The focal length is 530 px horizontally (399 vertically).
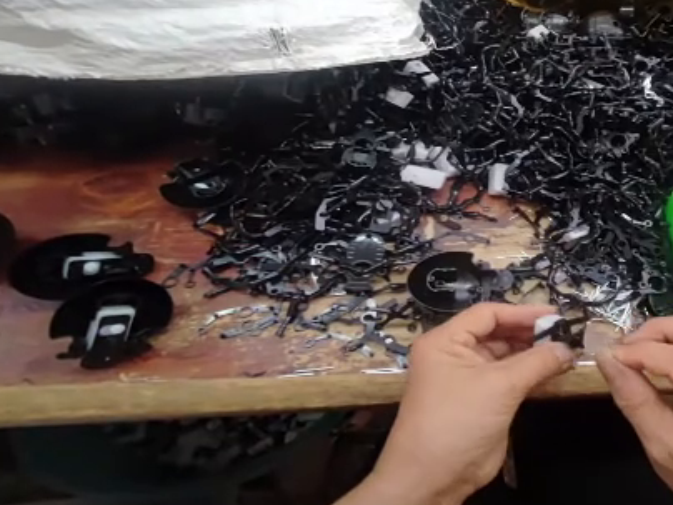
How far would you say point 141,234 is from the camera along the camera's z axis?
41.9 centimetres

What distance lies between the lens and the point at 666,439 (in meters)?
0.208

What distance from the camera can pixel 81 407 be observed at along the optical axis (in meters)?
0.362

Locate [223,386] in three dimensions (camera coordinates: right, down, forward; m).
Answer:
(-0.049, 0.089, 0.350)

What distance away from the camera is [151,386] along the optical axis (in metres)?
0.360

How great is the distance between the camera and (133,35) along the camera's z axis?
0.327 meters

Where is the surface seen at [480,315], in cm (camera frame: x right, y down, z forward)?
(7.2, 4.3, 27.5)

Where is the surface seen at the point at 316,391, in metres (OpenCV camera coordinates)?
(-0.003, 0.096, 0.337)

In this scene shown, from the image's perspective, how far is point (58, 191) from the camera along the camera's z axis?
1.471 ft

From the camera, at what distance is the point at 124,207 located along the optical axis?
1.428 ft

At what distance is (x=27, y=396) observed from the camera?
375 millimetres

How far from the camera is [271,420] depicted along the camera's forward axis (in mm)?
811
